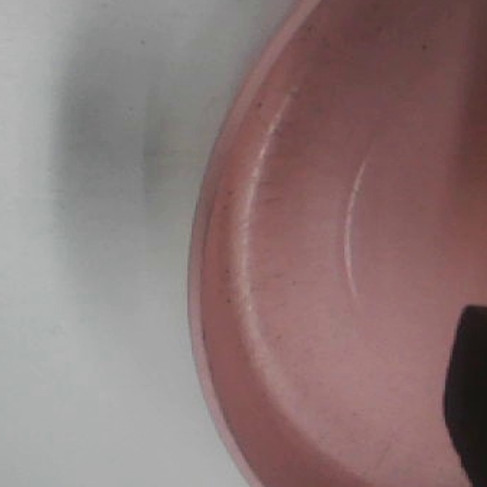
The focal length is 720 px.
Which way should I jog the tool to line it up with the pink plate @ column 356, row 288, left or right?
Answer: Right, judging by the image.
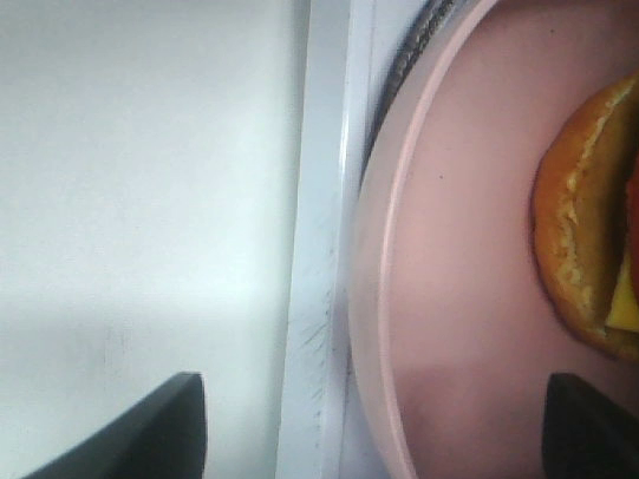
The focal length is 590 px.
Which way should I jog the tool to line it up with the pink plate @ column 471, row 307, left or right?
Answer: Right, judging by the image.
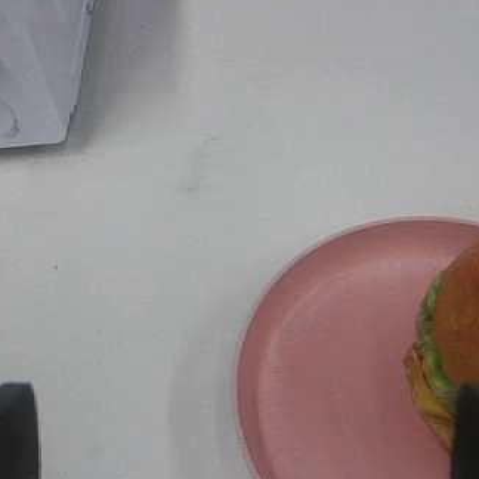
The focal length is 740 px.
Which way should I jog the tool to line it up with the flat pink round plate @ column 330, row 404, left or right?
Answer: Right, judging by the image.
